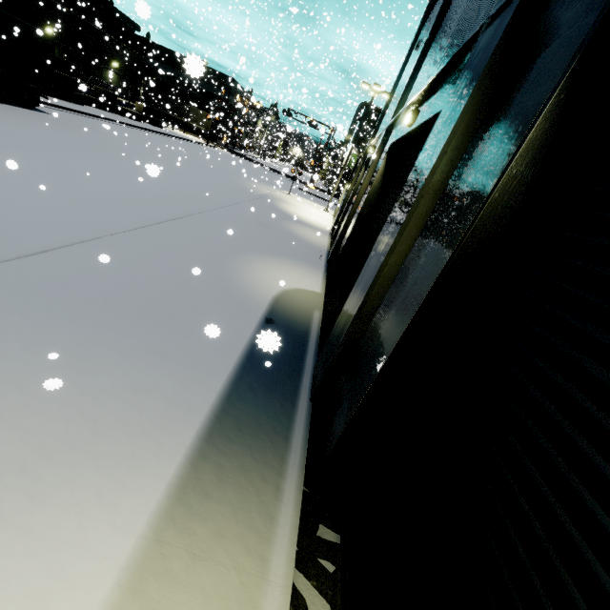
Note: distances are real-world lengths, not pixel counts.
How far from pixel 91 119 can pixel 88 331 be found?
90.6 ft

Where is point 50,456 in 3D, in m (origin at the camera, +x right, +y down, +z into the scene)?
(-2.16, 1.28, 2.59)

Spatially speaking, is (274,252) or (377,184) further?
(274,252)

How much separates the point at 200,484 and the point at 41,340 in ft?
8.37

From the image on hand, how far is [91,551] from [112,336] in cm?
251

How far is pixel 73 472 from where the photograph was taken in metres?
2.54

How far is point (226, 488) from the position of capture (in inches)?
114

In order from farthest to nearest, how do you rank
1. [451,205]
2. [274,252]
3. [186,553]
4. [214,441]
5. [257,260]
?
[274,252]
[257,260]
[214,441]
[451,205]
[186,553]

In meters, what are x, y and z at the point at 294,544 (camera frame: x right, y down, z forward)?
(-0.09, 2.13, 2.71)

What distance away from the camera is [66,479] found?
2.48 metres

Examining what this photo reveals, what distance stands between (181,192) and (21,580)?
14.4 metres

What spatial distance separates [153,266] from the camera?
618 centimetres

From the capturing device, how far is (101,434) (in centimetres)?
290

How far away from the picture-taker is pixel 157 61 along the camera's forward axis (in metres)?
53.4

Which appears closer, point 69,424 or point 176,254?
point 69,424

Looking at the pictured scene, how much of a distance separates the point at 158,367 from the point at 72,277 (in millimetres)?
2367

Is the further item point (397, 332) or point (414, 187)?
point (414, 187)

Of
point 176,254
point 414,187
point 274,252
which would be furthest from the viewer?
point 274,252

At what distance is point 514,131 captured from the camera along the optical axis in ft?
7.38

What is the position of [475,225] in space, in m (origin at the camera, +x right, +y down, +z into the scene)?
(1.28, -0.60, 2.29)

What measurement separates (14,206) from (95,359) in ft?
18.8

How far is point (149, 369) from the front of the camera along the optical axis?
3.81 metres

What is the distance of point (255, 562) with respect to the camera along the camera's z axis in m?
2.48
